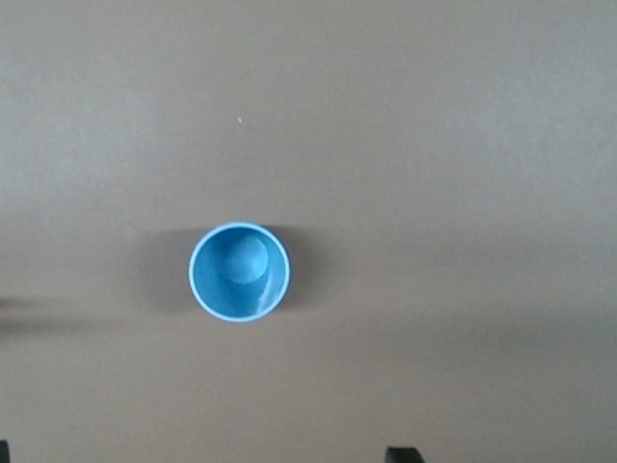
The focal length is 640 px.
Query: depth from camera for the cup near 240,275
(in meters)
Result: 0.596 meters
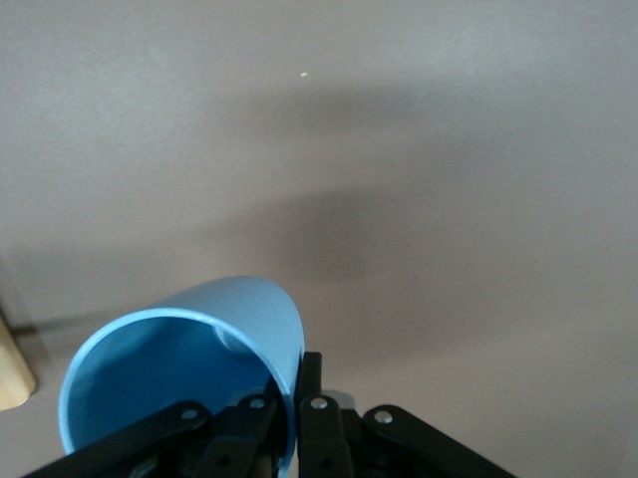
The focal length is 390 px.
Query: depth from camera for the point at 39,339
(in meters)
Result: 0.317 meters
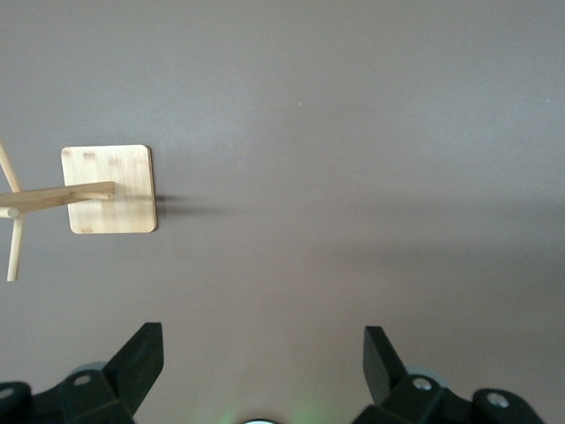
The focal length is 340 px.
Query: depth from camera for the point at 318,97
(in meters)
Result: 0.599 meters
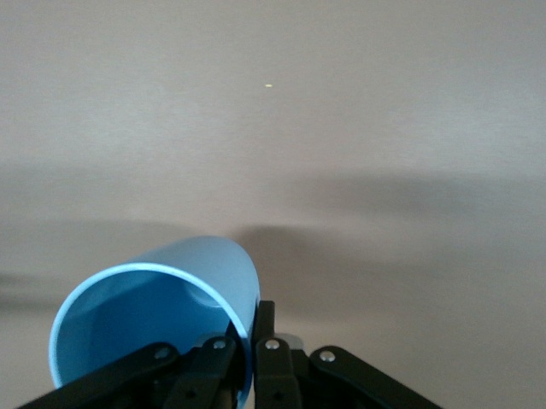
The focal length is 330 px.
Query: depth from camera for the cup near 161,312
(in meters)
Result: 0.185 meters
